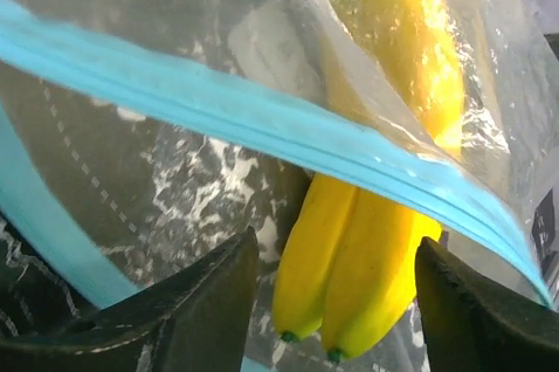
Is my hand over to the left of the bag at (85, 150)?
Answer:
No
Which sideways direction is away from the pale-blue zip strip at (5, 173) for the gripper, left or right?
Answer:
Right
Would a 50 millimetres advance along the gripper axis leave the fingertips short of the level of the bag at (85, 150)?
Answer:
No
